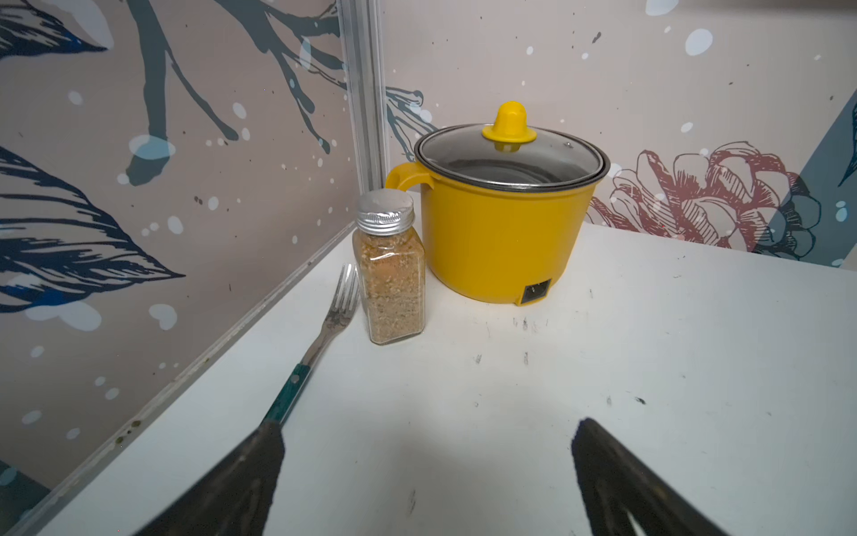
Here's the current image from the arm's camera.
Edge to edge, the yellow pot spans one hundred sixty millimetres.
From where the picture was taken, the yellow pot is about two hundred forty-three millimetres away.
